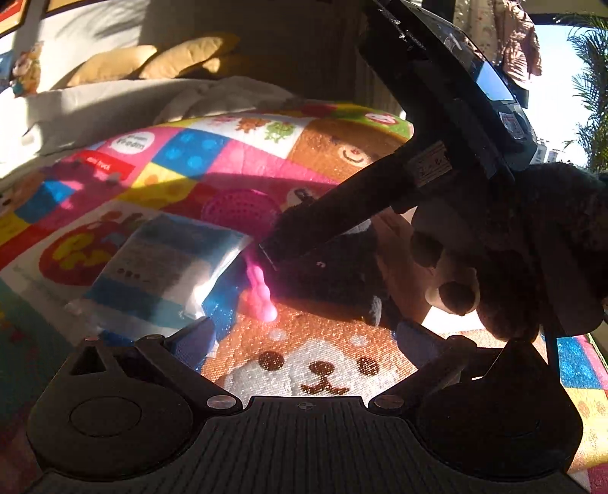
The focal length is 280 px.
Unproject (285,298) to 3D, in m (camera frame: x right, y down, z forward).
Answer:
(-0.016, 0.037, 0.225)

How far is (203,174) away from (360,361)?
0.340 metres

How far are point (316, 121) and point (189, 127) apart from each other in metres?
0.234

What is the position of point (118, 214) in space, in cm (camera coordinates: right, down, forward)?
(-22.2, -4.4, 28.5)

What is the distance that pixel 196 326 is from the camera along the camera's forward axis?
0.375 feet

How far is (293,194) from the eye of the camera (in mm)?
409

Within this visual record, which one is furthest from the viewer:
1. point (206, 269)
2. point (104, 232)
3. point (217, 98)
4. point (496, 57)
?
point (496, 57)

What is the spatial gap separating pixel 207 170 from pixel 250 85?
575 mm

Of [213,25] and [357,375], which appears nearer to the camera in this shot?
[357,375]

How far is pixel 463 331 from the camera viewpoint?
8.82 inches

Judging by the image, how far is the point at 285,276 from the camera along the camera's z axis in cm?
23.5

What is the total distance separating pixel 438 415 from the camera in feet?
0.174

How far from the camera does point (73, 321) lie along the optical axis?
0.462 feet

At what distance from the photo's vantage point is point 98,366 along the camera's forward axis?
7.2 centimetres

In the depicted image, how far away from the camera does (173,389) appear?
6.7 cm

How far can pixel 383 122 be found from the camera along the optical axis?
56.1 cm

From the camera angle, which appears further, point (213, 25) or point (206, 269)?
point (213, 25)

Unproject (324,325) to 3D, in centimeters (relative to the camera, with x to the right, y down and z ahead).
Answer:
(1.5, 5.5, 20.7)

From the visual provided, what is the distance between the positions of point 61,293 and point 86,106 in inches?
44.70

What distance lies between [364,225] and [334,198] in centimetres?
9.2

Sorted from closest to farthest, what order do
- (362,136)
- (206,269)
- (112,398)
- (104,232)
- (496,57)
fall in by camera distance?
1. (112,398)
2. (206,269)
3. (104,232)
4. (362,136)
5. (496,57)

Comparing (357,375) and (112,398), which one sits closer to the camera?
(112,398)

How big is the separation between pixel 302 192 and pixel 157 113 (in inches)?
30.55
